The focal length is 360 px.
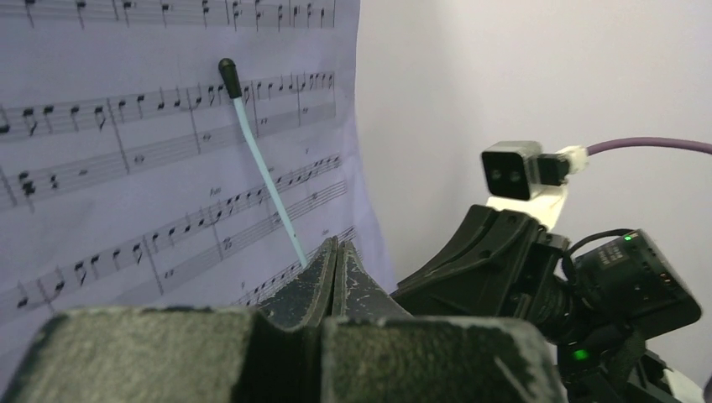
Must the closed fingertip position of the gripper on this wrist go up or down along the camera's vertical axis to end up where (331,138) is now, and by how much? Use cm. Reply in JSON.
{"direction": "up", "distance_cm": 5.0}

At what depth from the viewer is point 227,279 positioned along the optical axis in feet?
0.466

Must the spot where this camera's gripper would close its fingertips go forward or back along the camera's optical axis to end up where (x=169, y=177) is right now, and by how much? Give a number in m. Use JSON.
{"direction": "back", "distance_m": 0.033}

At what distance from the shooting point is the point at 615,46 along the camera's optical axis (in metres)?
0.484

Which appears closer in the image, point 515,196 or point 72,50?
point 72,50

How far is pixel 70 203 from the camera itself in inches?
3.71

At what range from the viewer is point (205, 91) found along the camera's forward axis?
0.122 meters

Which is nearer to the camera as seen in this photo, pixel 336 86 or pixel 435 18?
pixel 336 86

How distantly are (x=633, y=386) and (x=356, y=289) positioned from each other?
30.1 centimetres

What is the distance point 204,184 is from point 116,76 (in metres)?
0.041

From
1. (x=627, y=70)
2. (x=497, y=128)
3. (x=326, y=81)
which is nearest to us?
(x=326, y=81)

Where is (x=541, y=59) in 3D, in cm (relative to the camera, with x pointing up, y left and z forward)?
(21.2, -27.5, 52.8)

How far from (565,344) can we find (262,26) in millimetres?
322

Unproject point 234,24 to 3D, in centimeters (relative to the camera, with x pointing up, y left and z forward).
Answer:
(6.2, 4.2, 12.5)

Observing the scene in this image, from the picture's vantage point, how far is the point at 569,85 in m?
0.519

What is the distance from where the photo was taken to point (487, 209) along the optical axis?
0.887ft

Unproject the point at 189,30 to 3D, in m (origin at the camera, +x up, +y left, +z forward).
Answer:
(0.055, 0.052, 0.114)

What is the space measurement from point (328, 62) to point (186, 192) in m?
0.088

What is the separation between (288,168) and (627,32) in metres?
0.543

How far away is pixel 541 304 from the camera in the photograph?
9.61 inches

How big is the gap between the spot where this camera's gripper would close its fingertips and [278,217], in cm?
3.1

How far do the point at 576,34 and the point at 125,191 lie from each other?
59.4 cm

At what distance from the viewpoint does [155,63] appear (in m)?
0.108

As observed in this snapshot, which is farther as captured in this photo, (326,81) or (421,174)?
(421,174)

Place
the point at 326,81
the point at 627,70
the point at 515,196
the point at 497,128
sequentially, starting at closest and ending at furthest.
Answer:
the point at 326,81 → the point at 515,196 → the point at 627,70 → the point at 497,128

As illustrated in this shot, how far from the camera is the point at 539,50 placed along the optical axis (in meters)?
0.527

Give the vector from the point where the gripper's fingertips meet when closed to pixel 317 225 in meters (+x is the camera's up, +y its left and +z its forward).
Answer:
(0.007, 0.013, 0.033)
